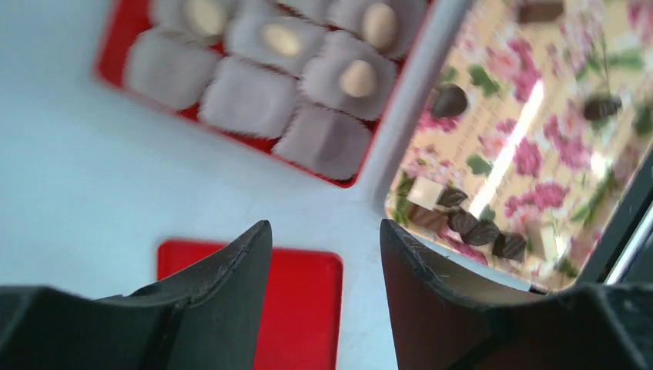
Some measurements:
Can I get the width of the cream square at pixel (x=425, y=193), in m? About 0.029 m.
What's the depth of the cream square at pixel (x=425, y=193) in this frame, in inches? Around 12.8 in.
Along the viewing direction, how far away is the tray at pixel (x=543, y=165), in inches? 13.1 in or so.
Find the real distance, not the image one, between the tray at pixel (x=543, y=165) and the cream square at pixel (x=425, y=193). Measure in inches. Somewhere around 5.0 in.
